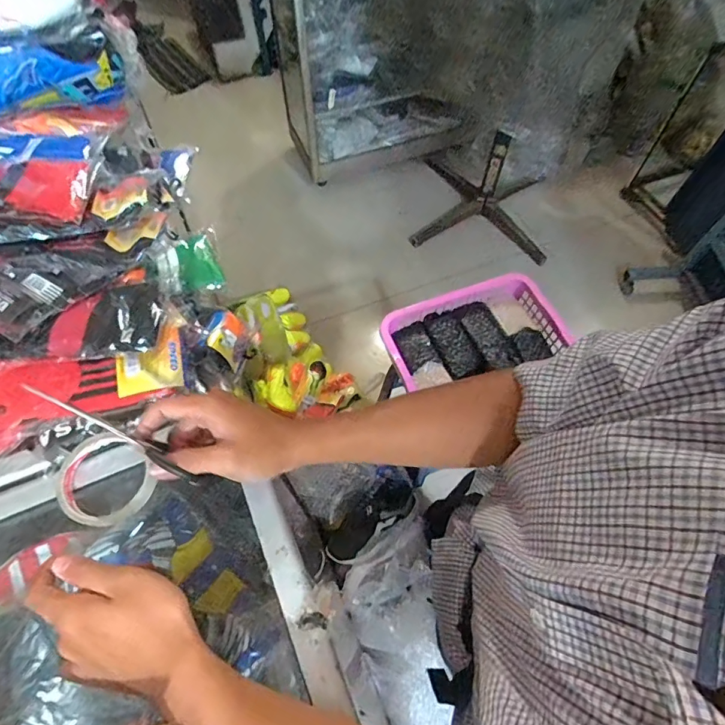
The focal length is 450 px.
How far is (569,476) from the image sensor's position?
0.295 m

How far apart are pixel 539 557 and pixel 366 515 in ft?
2.840

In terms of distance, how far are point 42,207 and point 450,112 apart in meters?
2.068

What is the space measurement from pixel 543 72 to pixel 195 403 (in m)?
1.976

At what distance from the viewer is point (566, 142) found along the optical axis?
2.009m

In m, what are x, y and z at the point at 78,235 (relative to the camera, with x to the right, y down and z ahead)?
(-0.320, -0.143, 0.508)

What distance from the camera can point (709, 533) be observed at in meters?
0.209

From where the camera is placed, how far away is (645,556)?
230 millimetres

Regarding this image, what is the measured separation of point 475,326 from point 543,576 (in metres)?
0.888

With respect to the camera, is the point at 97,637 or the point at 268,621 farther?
the point at 268,621

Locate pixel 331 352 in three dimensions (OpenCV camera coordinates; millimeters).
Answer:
(-138, -44, 2009)

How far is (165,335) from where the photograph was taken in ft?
1.611

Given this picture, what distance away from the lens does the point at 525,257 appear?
200.2cm

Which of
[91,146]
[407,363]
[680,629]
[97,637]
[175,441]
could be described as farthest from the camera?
[407,363]

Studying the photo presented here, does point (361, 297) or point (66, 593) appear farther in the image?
point (361, 297)

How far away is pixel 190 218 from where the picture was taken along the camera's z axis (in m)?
2.285

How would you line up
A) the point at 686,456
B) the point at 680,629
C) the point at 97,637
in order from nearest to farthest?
1. the point at 680,629
2. the point at 686,456
3. the point at 97,637

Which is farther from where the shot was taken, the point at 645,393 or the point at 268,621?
the point at 268,621

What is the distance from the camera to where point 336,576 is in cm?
106.2

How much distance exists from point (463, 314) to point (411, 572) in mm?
620

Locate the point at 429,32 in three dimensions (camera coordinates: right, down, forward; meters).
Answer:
(0.256, -1.253, 1.710)

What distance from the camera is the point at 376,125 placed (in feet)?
6.948

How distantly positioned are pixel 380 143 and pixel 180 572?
2158mm
